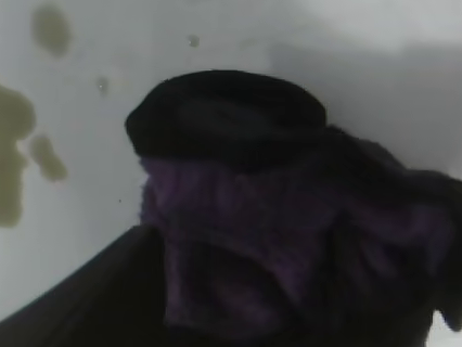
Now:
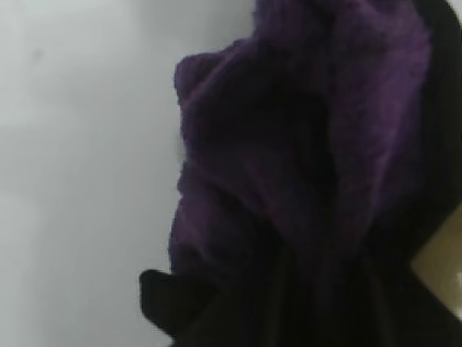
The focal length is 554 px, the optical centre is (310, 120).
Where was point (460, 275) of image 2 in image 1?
[13, 146]
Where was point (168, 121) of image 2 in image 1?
out of view
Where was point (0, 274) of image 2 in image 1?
out of view
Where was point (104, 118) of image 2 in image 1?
out of view
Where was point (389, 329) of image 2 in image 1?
on the gripper
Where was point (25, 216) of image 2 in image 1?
out of view
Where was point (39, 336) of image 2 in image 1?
out of view
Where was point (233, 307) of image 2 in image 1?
on the gripper
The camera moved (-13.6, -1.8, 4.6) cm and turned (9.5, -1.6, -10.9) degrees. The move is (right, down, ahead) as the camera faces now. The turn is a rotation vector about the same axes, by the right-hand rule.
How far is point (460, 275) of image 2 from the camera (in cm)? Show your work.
In image 1: (13, 146)
Lens distortion: small
Without the rotation = (13, 146) rotated by (-9.5, 1.6, 10.9) degrees = (21, 182)
Shift in x = 21 - 460 = -439 px
Pixels from centre = 21 - 310 = -289 px
Depth = (focal length * move right - pixels from centre * move ahead) / shift = (554 * (-13.6) - (-289) * 4.6) / (-439) = (-7534.4 - (-1329.4)) / (-439) = -6205 / (-439) = 14.1 cm
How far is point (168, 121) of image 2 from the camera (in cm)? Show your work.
In image 1: out of view, so can't triangulate
Depth by eye: about 16.8 cm
